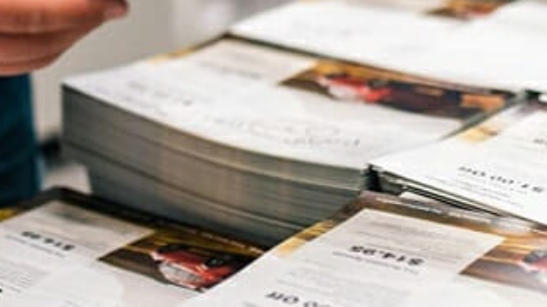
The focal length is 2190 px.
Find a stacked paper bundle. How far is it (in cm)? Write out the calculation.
Location: (251, 131)
Endpoints: (62, 141), (511, 96)
Apparent size = sqrt((511 - 62)**2 + (141 - 96)**2) = 451 px
True size ~ 27.0 cm
Depth = focal length * true size / apparent size = 2190 * 27.0 / 451 = 131.1 cm
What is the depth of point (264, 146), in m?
1.248
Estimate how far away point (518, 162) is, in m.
1.198
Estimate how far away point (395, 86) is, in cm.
135.9
